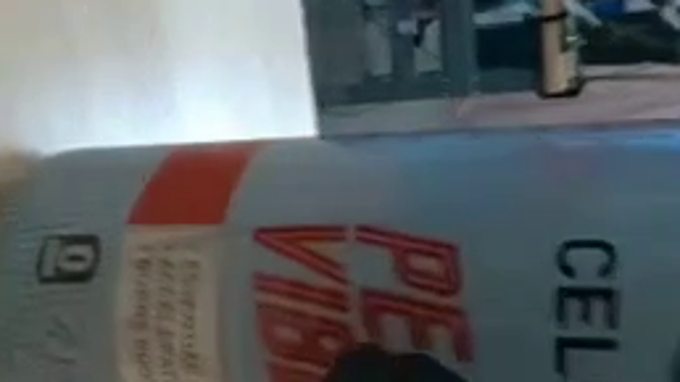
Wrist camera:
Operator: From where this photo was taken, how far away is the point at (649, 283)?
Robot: Approximately 0.3 feet.
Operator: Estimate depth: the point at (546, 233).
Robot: I'd say 0.4 feet.
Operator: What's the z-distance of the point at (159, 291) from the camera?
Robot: Maybe 0.4 feet.
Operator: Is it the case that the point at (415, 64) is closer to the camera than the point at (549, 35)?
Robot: no
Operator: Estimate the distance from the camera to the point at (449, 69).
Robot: Roughly 9.5 feet.
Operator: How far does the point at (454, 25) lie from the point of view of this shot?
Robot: I'd say 9.3 feet.
